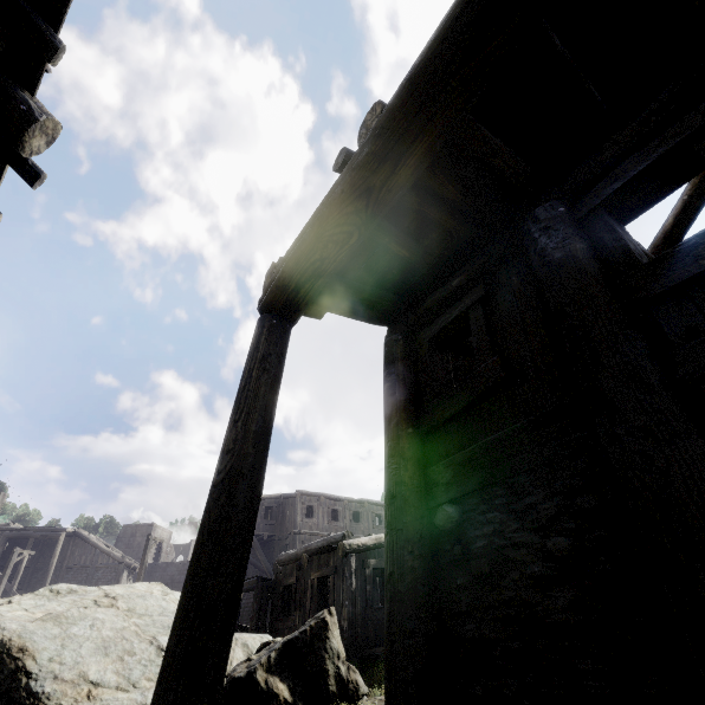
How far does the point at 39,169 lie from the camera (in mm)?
4290

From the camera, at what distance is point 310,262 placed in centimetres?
385

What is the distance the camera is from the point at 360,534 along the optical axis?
99.8 feet

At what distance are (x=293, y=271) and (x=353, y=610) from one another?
10396 millimetres

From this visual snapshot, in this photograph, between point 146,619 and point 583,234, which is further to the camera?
point 146,619

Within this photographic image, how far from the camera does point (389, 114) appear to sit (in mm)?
2902

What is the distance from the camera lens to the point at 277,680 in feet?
20.4

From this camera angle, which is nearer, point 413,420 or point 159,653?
point 413,420

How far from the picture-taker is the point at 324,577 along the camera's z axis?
12277 mm

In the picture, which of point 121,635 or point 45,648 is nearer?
point 45,648

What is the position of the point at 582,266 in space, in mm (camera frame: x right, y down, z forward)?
(1979, -745, 3269)

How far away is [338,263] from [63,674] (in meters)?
7.19

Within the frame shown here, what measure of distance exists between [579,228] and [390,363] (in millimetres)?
2704

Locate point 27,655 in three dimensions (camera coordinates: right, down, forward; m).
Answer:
(-4.69, 4.37, 5.48)

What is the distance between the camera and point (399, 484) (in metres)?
4.33

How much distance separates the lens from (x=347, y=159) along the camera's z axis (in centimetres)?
353

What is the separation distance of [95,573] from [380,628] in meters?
36.2

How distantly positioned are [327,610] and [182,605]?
5481 mm

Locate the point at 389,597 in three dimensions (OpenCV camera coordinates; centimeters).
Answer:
(36, 241, 377)

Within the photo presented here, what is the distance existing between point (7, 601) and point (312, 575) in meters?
7.86

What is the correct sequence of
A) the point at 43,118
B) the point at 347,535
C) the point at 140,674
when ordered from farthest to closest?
the point at 347,535 > the point at 140,674 > the point at 43,118

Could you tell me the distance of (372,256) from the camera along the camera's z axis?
4.90 meters

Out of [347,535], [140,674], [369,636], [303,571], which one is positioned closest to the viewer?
[140,674]
